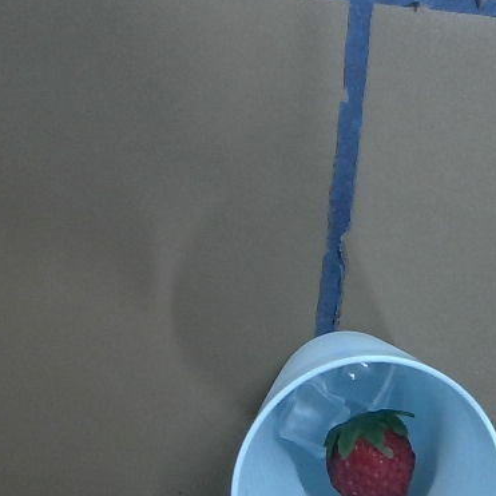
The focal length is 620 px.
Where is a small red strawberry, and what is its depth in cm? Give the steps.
Pixel: (369, 449)
Opposite edges: (326, 457), (415, 457)
Apparent size = 415 - 326 = 89 px
Physical size ≈ 3.4 cm
Depth = focal length * physical size / apparent size = 620 * 3.4 / 89 = 23.7 cm
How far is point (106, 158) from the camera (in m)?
0.255
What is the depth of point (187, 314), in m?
0.255
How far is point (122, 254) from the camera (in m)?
0.254
